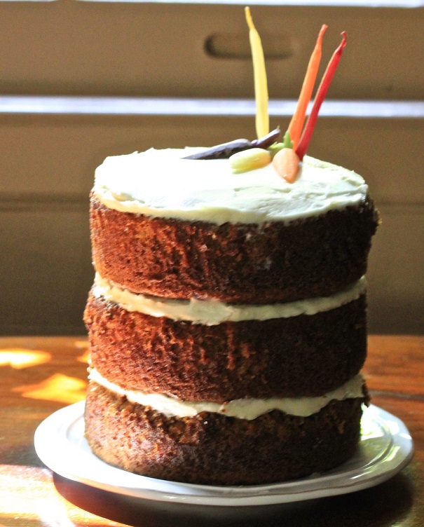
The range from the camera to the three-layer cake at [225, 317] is 0.70 m.
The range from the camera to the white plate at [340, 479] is 0.72 m.
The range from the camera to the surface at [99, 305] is 0.75 m.
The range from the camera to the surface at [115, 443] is 0.75 m.
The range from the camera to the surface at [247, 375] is 0.71 m.
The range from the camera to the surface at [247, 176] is 0.74 m.
